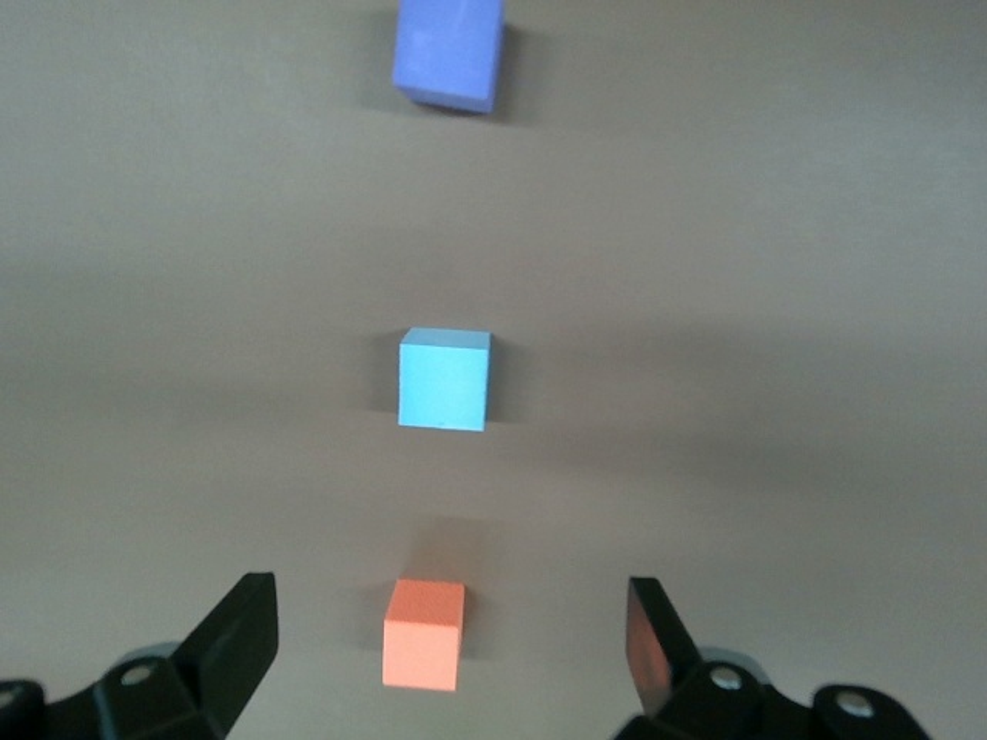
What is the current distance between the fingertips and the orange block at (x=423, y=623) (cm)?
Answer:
about 35.1 cm
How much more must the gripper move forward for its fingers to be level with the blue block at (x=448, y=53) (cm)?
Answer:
about 22.6 cm
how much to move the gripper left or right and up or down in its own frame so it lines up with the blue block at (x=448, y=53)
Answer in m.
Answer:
0.017 m left and 0.230 m up
